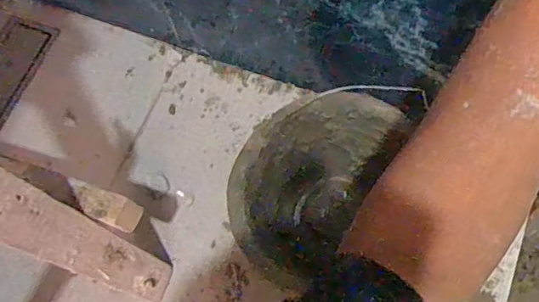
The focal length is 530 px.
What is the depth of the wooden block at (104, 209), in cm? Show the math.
Opposite edges: (66, 180), (143, 211)
Physical size ≈ 8.8 cm
Apparent size = sqrt((143 - 66)^2 + (211 - 180)^2) = 83 px
Distance = focal length * physical size / apparent size = 530 * 8.8 / 83 = 56.2 cm
